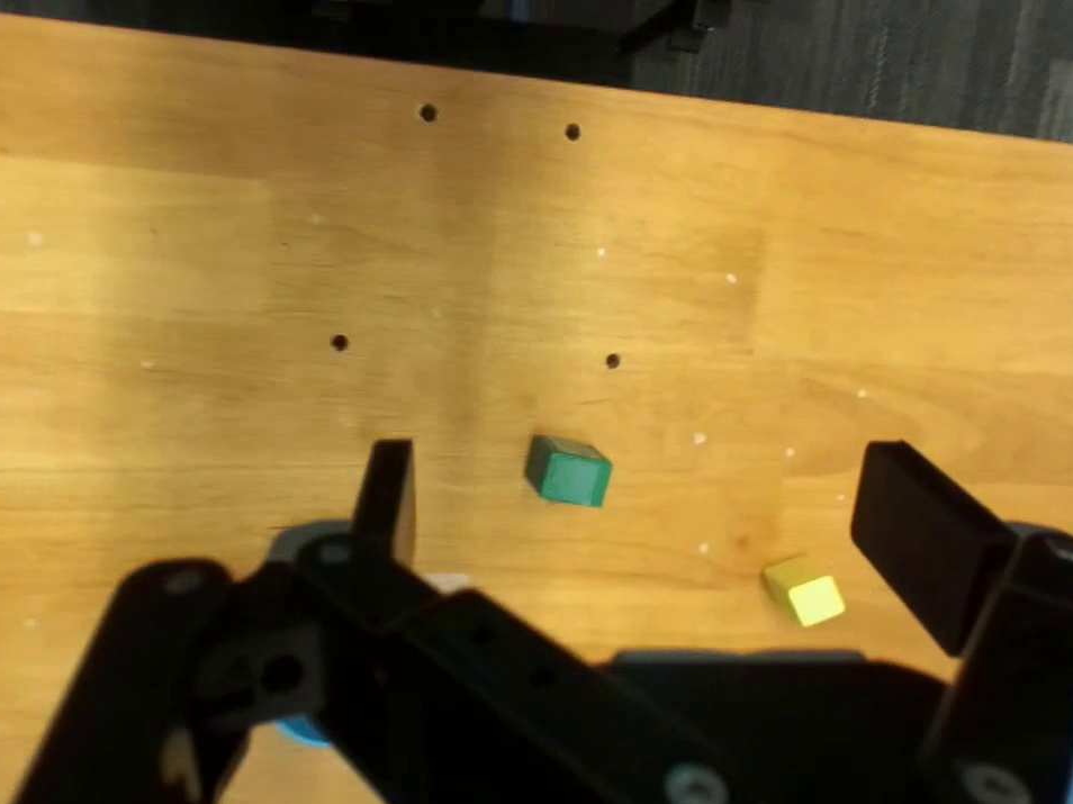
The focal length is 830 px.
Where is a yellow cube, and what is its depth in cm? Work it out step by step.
Position in the image: (803, 588)
Endpoints: (789, 559), (817, 622)
Span in the image = √((817 − 789)² + (622 − 559)²) = 69 px
Actual span ≈ 4.2 cm
Distance from the camera = focal length × actual span ÷ span in the image = 830 × 4.2 ÷ 69 = 50.5 cm
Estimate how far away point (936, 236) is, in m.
0.514
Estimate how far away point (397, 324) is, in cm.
47.1
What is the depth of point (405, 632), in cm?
9.0
